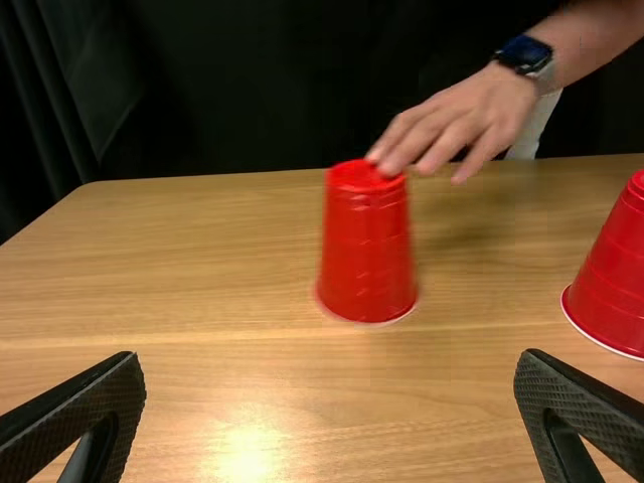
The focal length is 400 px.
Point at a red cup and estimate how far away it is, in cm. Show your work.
Pixel: (365, 282)
Edges: (366, 162), (366, 322)
Span in pixels = 322 − 162 = 160 px
Physical span ≈ 12.9 cm
Depth = focal length × physical span ÷ span in pixels = 400 × 12.9 ÷ 160 = 32.2 cm
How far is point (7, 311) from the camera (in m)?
0.365
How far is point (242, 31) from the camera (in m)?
0.576
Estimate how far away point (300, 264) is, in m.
0.405
